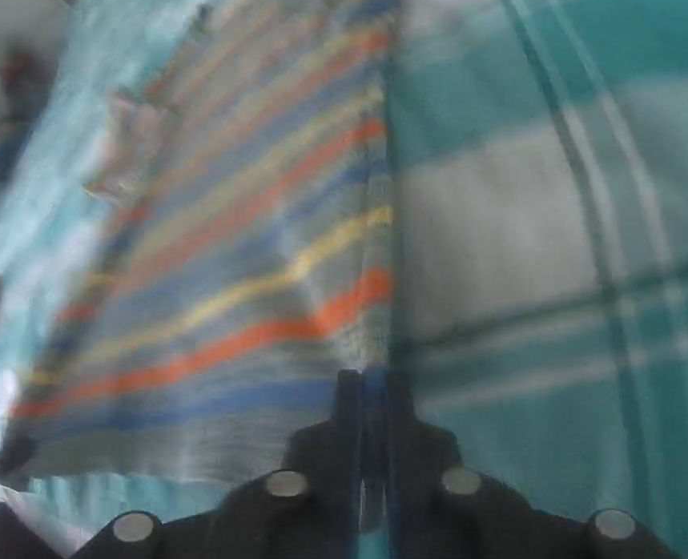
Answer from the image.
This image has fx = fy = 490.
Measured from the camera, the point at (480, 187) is 19.5 centimeters away.
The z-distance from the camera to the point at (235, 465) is 22.0 centimeters.
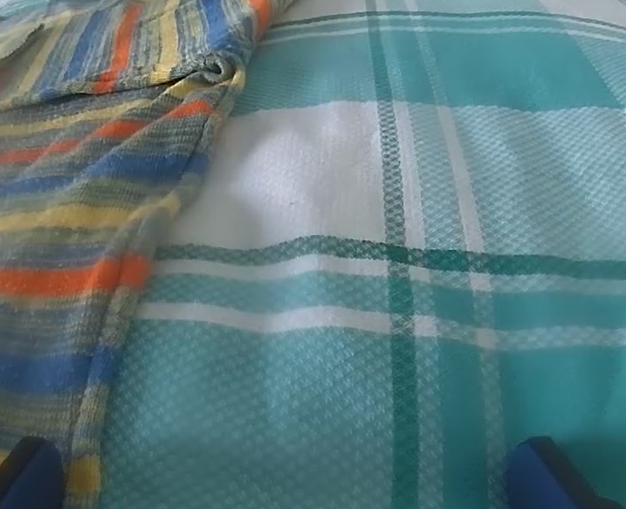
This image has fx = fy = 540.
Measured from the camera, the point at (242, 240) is 14.4 centimeters away.
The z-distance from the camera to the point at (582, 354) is 10.9 centimeters.
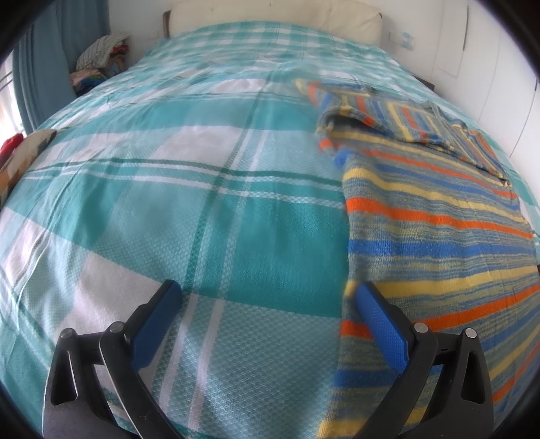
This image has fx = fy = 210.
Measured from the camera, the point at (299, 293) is 9.7 centimeters away.
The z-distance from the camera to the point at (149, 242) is 11.0 centimeters.
